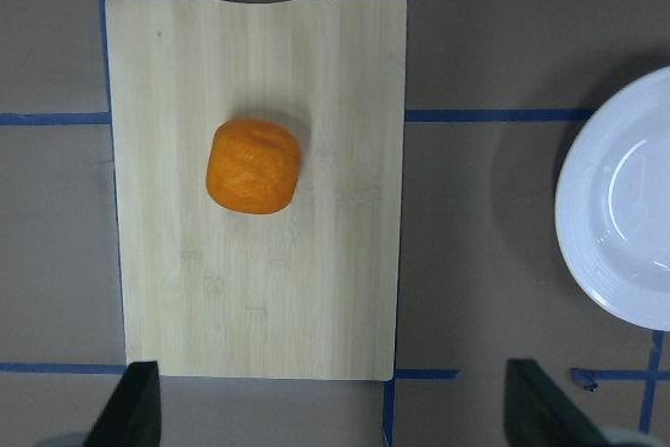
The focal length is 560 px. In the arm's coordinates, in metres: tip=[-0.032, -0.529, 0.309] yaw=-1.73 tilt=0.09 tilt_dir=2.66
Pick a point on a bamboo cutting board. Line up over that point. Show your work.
Bamboo cutting board: pixel (284, 292)
Going straight down, the gripper lands at: (308, 173)
Error right in the image ~ -0.021 m
Error up in the image ~ -0.103 m
Image right, in the arm's axes = (cos(yaw), sin(yaw)) = (cos(-1.73), sin(-1.73)) = (-0.159, -0.987)
Image up, in the arm's axes = (-sin(yaw), cos(yaw)) = (0.987, -0.159)
Move = error right * image right + error up * image up = -0.021 * (-0.159, -0.987) + (-0.103) * (0.987, -0.159) = (-0.098, 0.037) m
Target = tip + move = (-0.032, -0.529) + (-0.098, 0.037) = (-0.130, -0.492) m
Distance to move = sqrt((-0.098)**2 + 0.037**2) = 0.105 m
Lined up before moving (within 0.02 m)? 0.105 >= 0.02, so no
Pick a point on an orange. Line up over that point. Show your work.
Orange: pixel (253, 155)
Going straight down, the gripper lands at: (308, 173)
Error right in the image ~ -0.039 m
Error up in the image ~ 0.024 m
Image right, in the arm's axes = (cos(yaw), sin(yaw)) = (cos(-1.73), sin(-1.73)) = (-0.159, -0.987)
Image up, in the arm's axes = (-sin(yaw), cos(yaw)) = (0.987, -0.159)
Move = error right * image right + error up * image up = -0.039 * (-0.159, -0.987) + 0.024 * (0.987, -0.159) = (0.030, 0.035) m
Target = tip + move = (-0.032, -0.529) + (0.030, 0.035) = (-0.002, -0.494) m
Distance to move = sqrt(0.030**2 + 0.035**2) = 0.046 m
Lined up before moving (within 0.02 m)? 0.046 >= 0.02, so no
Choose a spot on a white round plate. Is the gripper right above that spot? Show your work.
White round plate: pixel (614, 179)
Going straight down, the gripper lands at: (308, 173)
Error right in the image ~ 0.240 m
Error up in the image ~ -0.005 m
Image right, in the arm's axes = (cos(yaw), sin(yaw)) = (cos(-1.73), sin(-1.73)) = (-0.159, -0.987)
Image up, in the arm's axes = (-sin(yaw), cos(yaw)) = (0.987, -0.159)
Move = error right * image right + error up * image up = 0.240 * (-0.159, -0.987) + (-0.005) * (0.987, -0.159) = (-0.043, -0.236) m
Target = tip + move = (-0.032, -0.529) + (-0.043, -0.236) = (-0.075, -0.765) m
Distance to move = sqrt((-0.043)**2 + (-0.236)**2) = 0.240 m
Lined up (within 0.02 m)? 0.240 >= 0.02, so no
